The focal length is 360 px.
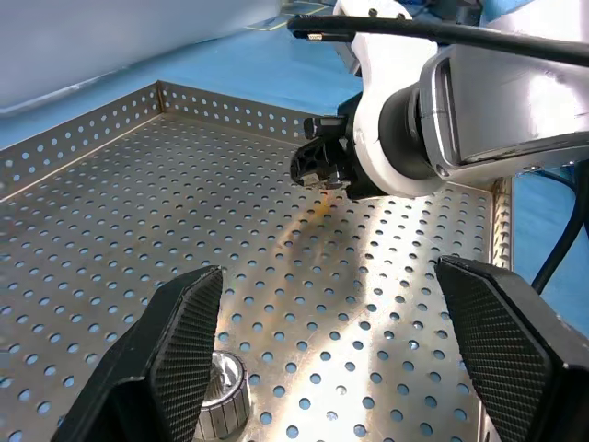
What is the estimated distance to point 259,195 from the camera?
32.8 centimetres

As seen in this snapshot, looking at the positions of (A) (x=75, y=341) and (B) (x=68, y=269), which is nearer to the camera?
(A) (x=75, y=341)

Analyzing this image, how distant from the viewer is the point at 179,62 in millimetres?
605

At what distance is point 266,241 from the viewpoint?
11.09 inches

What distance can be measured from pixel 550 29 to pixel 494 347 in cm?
11.1

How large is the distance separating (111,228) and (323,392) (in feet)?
0.690

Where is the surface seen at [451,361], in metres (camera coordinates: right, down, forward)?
(0.090, 0.080, 0.206)

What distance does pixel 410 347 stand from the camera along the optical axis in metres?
0.213

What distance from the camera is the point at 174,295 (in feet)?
0.266

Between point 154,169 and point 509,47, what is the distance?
0.318 m

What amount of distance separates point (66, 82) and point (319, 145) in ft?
1.661

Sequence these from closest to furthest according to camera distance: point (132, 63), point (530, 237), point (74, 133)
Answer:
point (530, 237), point (74, 133), point (132, 63)

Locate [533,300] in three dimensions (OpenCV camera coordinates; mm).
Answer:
(48, 16, 72)

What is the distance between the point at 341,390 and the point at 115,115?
1.222 ft

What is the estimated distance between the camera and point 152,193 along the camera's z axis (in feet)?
1.075

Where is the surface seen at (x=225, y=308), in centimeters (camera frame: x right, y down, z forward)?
(-4.4, 5.6, 23.3)

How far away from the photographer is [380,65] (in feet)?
0.677

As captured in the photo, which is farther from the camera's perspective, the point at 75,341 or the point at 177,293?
the point at 75,341

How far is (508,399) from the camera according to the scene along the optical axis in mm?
71

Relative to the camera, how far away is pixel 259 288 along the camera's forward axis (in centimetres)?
24.6

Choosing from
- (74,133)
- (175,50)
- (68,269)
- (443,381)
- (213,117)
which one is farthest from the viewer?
(175,50)

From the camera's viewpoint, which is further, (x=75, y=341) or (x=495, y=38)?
(x=75, y=341)

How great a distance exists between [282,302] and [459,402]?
11.4 centimetres
